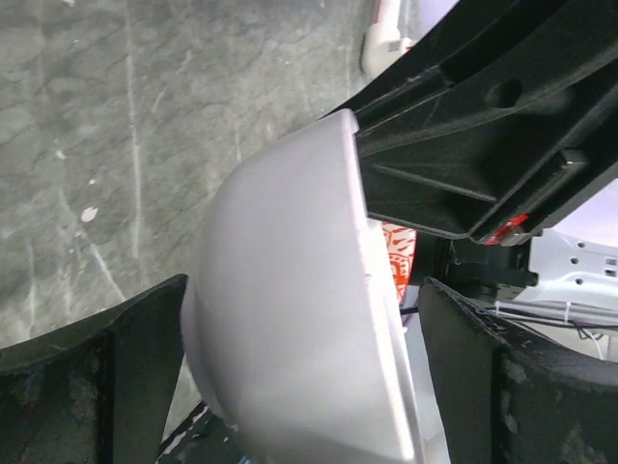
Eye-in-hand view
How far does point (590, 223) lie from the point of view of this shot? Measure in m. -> 0.600 metres.
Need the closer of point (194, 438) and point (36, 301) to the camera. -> Point (36, 301).
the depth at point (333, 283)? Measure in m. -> 0.073 metres.
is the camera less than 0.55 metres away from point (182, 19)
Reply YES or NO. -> YES.
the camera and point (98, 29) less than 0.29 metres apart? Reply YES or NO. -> YES.
